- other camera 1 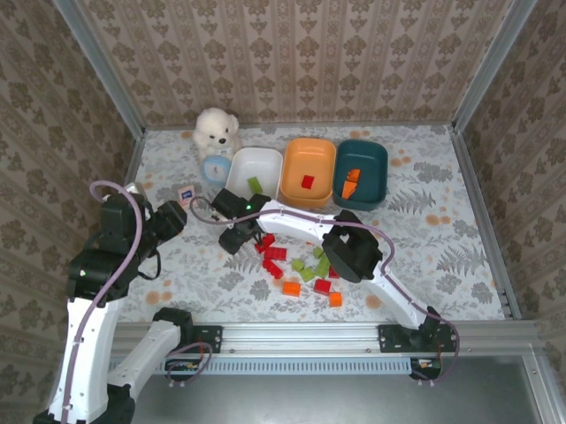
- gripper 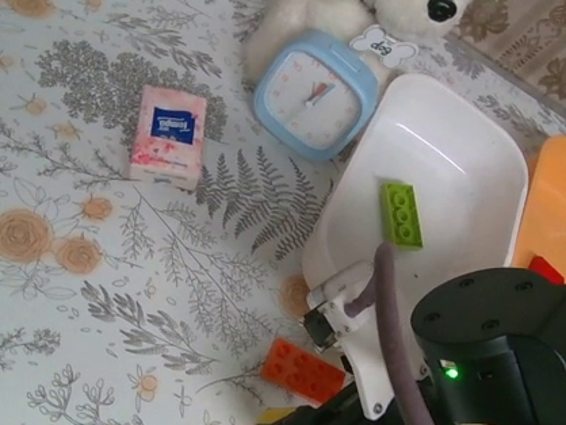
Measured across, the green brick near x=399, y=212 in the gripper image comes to 3.6 cm.
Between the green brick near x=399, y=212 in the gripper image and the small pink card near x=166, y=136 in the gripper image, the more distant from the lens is the green brick.
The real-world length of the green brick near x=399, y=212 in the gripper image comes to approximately 6.5 cm.
